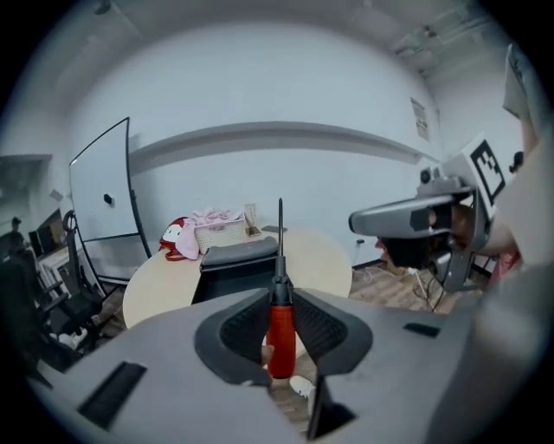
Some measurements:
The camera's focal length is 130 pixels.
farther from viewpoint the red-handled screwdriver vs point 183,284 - point 183,284
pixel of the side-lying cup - no side-lying cup in view
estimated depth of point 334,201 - 1.065 meters
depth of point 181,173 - 0.872 meters
